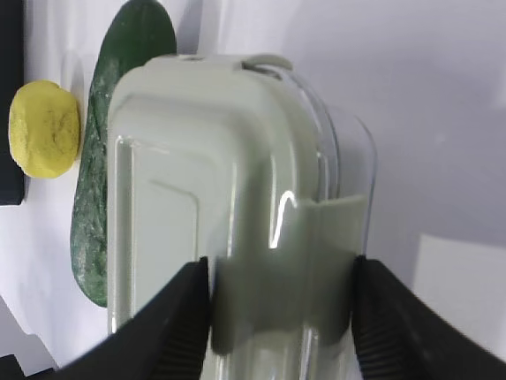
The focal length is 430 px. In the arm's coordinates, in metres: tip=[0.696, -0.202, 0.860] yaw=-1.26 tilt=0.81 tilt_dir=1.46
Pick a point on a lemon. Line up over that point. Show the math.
Lemon: at (44, 110)
Going straight down, the gripper lands at: (280, 286)
Offset right in the picture: about -0.246 m
Offset up in the picture: about 0.060 m
Picture right, in the arm's axes = (cos(yaw), sin(yaw)) = (cos(-1.26), sin(-1.26)) = (0.306, -0.952)
Picture up, in the arm's axes = (-sin(yaw), cos(yaw)) = (0.952, 0.306)
Move = offset right * picture right + offset up * picture up = -0.246 * (0.306, -0.952) + 0.060 * (0.952, 0.306) = (-0.018, 0.253) m
Goal = tip + move = (0.696, -0.202) + (-0.018, 0.253) = (0.678, 0.051) m
Length of the move = sqrt((-0.018)^2 + 0.253^2) = 0.254 m
Lined up before moving (within 0.02 m)? 0.254 >= 0.02, so no
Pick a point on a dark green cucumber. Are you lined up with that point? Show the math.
Dark green cucumber: at (139, 35)
Going straight down, the gripper lands at: (280, 286)
Offset right in the picture: about -0.104 m
Offset up in the picture: about 0.086 m
Picture right, in the arm's axes = (cos(yaw), sin(yaw)) = (cos(-1.26), sin(-1.26)) = (0.306, -0.952)
Picture up, in the arm's axes = (-sin(yaw), cos(yaw)) = (0.952, 0.306)
Move = offset right * picture right + offset up * picture up = -0.104 * (0.306, -0.952) + 0.086 * (0.952, 0.306) = (0.050, 0.125) m
Goal = tip + move = (0.696, -0.202) + (0.050, 0.125) = (0.746, -0.077) m
Length of the move = sqrt(0.050^2 + 0.125^2) = 0.135 m
Lined up (within 0.02 m)? 0.135 >= 0.02, so no
